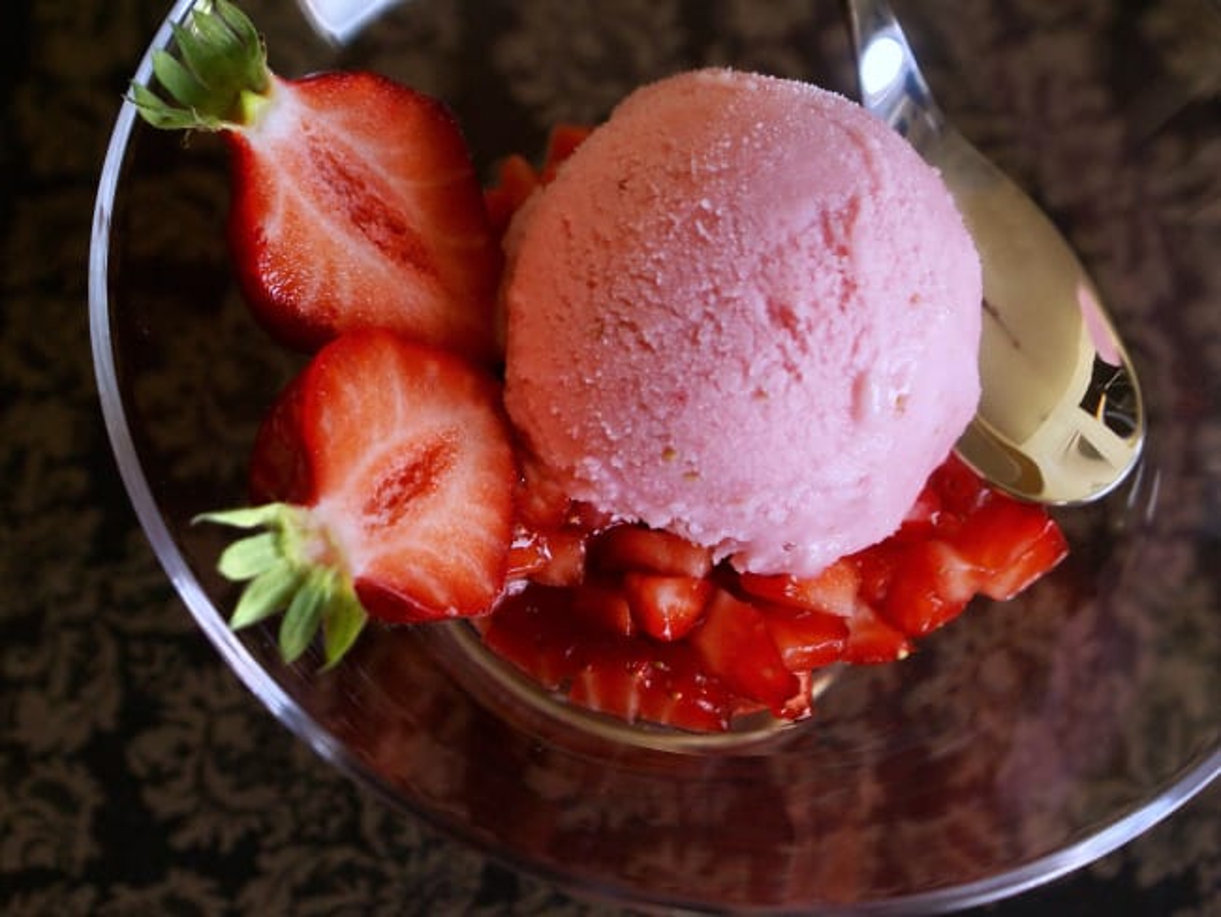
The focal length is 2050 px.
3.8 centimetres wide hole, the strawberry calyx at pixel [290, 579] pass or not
Yep
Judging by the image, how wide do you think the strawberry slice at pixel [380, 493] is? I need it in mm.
30 millimetres
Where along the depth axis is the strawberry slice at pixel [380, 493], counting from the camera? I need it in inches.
8.7 inches
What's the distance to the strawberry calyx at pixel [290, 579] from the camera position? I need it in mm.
213 millimetres
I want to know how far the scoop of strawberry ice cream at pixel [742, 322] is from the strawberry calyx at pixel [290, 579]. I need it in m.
0.057 metres
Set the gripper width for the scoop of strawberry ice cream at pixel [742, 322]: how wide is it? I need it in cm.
5.6 centimetres
